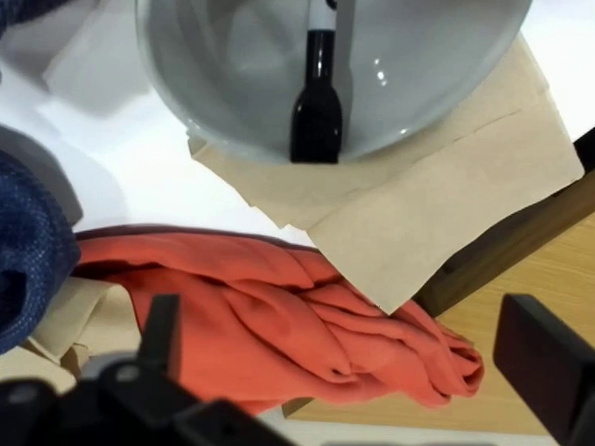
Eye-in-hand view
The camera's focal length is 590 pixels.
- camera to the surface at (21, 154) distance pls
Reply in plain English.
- I'd say 324 mm.
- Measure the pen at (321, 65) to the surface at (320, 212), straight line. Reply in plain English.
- I'd say 190 mm.
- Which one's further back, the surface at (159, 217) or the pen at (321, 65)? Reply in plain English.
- The farther one is the surface at (159, 217).
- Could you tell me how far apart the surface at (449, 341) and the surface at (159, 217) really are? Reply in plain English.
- Approximately 327 mm.
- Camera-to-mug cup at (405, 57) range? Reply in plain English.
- The camera is 229 mm from the mug cup at (405, 57).
